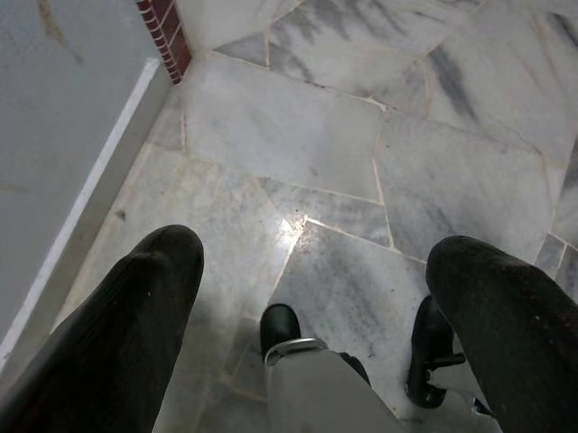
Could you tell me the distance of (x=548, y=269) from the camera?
2.306 ft

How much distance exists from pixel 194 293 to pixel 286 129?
0.625m

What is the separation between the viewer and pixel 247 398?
618mm

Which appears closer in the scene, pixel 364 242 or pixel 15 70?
pixel 15 70

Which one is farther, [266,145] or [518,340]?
[266,145]

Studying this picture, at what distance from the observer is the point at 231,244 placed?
65.4 cm

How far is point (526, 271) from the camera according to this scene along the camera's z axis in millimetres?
73

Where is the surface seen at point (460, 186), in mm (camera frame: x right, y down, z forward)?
(321, -62, 707)

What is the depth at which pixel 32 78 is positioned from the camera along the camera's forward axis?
1.255ft

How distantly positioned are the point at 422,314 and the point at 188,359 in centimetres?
41.0

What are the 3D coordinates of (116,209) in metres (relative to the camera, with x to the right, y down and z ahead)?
(-0.314, -0.015, 0.643)

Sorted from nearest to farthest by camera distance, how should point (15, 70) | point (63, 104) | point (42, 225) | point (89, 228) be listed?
point (15, 70) < point (63, 104) < point (42, 225) < point (89, 228)

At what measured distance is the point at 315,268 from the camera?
659 mm

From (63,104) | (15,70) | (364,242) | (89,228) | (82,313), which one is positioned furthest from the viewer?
(364,242)

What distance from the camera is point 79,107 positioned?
471 millimetres

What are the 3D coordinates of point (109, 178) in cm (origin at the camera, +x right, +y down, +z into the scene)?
(-30.3, -6.6, 59.9)

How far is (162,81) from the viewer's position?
0.636 m

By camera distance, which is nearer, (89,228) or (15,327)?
(15,327)

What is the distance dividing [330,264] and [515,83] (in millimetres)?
538

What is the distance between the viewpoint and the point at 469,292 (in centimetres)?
8.3

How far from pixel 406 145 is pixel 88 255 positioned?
614 millimetres

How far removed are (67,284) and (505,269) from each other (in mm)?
676

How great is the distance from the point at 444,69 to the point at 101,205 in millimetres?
699
